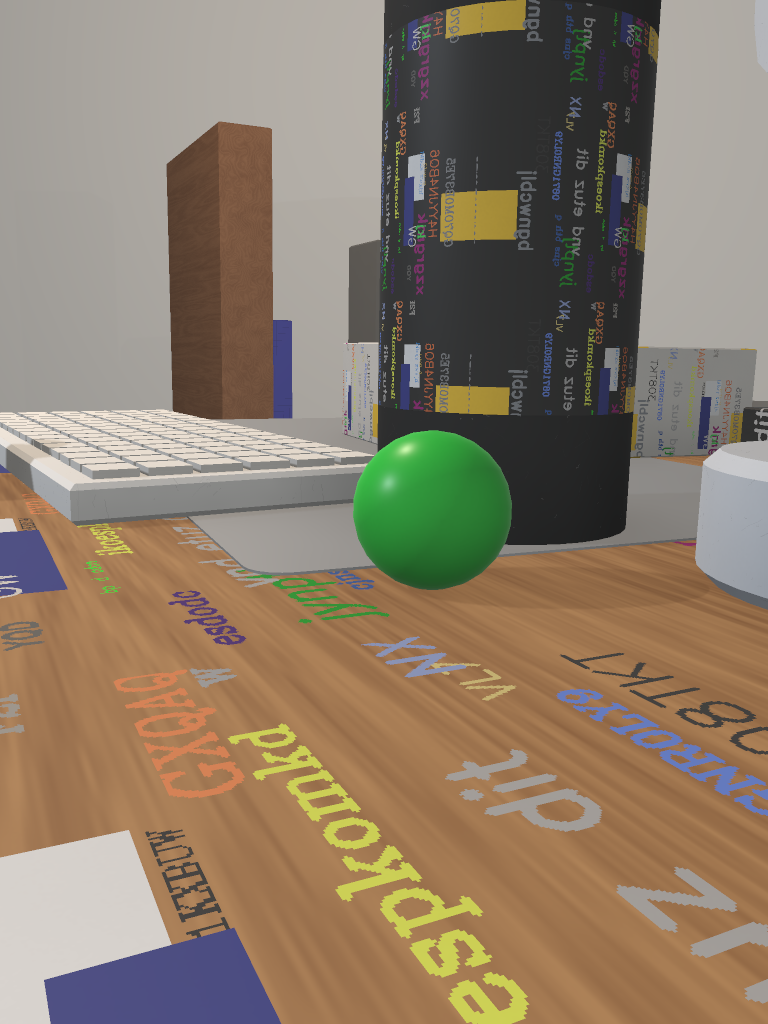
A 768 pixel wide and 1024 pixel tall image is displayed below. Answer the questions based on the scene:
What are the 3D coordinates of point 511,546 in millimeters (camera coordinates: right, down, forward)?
(39, 11, 271)

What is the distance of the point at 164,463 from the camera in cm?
31.9

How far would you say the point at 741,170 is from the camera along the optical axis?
3408 mm

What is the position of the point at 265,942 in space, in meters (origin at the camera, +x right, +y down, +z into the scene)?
(-0.012, 0.044, 0.090)

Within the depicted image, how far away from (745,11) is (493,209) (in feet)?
12.413

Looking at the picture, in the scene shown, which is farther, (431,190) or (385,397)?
(385,397)

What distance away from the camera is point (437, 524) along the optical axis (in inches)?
7.97

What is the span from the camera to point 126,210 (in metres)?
4.016

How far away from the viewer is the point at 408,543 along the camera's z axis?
205 millimetres

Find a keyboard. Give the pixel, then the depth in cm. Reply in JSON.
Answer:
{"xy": [165, 479], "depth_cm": 30.3}

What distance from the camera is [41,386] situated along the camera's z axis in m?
4.270

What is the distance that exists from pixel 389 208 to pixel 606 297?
0.245 ft

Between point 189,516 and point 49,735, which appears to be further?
point 189,516

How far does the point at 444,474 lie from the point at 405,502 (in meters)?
0.011

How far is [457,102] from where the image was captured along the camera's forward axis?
255mm

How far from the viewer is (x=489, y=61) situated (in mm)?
250

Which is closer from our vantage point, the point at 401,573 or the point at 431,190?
the point at 401,573

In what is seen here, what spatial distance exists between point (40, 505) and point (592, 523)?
201mm
